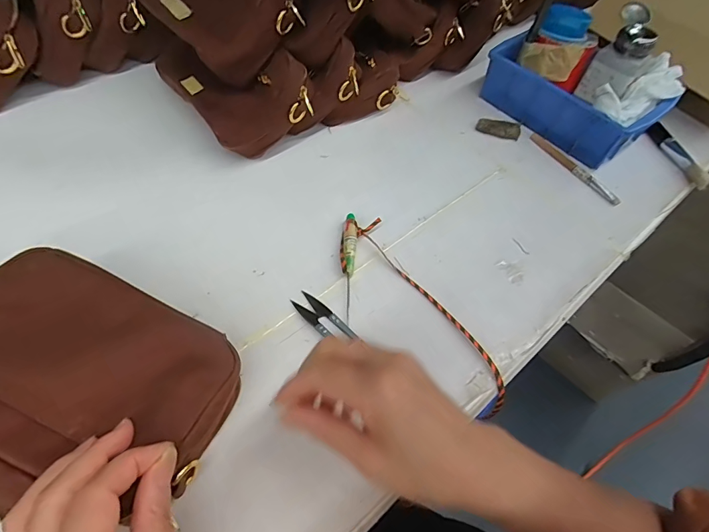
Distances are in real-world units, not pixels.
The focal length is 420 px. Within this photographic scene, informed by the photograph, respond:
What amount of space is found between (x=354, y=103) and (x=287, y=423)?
0.376 m

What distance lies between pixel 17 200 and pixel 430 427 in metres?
0.451

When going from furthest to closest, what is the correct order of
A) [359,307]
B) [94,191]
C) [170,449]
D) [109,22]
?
[109,22], [94,191], [359,307], [170,449]

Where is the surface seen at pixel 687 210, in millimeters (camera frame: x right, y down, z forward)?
(525, -87, 661)

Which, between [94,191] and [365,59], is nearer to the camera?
[94,191]

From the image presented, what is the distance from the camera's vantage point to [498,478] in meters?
0.228

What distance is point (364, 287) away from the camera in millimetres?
380

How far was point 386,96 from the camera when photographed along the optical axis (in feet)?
1.654

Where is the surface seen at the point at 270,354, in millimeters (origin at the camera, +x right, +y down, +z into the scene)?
(-69, 72, 341)

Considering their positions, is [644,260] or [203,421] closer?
[203,421]

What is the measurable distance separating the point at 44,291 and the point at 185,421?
0.449 ft

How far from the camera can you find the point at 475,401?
33.0 cm

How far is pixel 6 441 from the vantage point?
232 mm

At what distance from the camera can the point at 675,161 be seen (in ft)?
1.685

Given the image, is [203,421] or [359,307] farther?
[359,307]

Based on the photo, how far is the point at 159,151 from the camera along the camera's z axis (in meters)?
0.463

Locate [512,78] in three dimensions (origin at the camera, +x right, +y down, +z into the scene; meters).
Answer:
(0.194, -0.231, 0.516)

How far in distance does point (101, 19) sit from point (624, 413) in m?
1.317

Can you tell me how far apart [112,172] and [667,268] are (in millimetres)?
893

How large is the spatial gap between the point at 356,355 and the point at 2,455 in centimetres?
20.3

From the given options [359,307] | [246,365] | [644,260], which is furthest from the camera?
[644,260]

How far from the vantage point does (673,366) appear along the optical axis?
2.849 feet

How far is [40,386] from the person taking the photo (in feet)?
0.813
